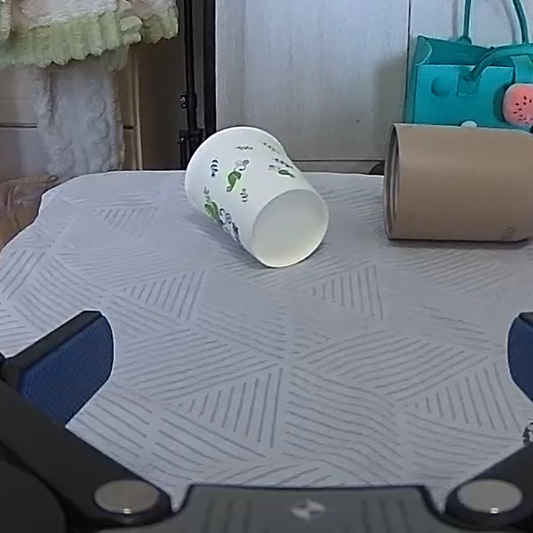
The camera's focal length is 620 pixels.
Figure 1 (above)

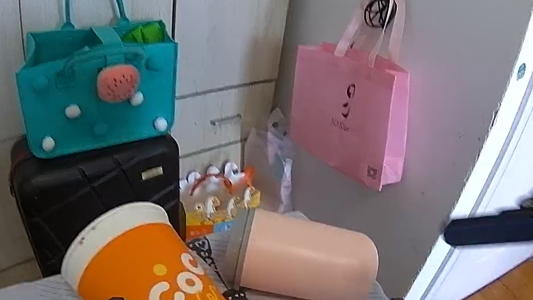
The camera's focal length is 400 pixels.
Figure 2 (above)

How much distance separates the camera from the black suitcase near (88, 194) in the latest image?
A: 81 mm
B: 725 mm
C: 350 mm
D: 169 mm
B
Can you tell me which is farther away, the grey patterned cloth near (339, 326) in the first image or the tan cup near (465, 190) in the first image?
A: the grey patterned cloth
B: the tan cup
B
